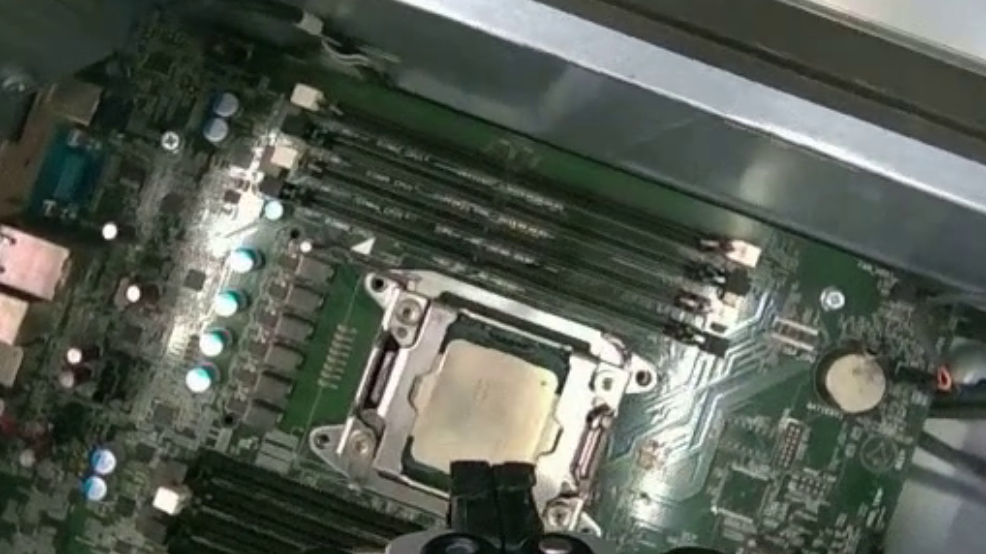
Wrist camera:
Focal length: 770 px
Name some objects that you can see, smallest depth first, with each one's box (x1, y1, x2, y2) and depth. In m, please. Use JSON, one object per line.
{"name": "silver round metal object", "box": [0, 66, 37, 95], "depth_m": 0.189}
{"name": "silver round metal object", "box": [544, 502, 571, 529], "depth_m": 0.249}
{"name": "silver round metal object", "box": [201, 116, 231, 145], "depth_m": 0.251}
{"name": "silver round metal object", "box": [817, 351, 889, 415], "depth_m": 0.253}

